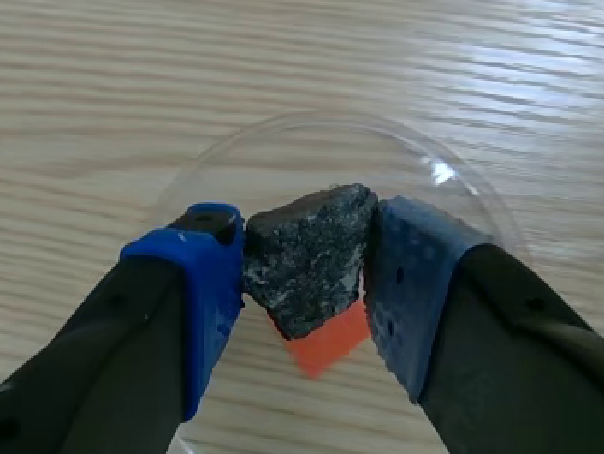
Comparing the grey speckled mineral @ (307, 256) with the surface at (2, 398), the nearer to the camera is the surface at (2, 398).
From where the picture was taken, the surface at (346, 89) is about 16.5 cm away.
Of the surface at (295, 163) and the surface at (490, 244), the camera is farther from the surface at (295, 163).
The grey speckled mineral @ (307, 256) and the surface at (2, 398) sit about 6.7 cm from each other.
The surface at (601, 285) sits 16.1 cm from the camera.
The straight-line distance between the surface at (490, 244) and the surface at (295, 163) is 6.2 cm.
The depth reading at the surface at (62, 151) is 16.2 cm.
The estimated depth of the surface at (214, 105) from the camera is 16.4 cm.
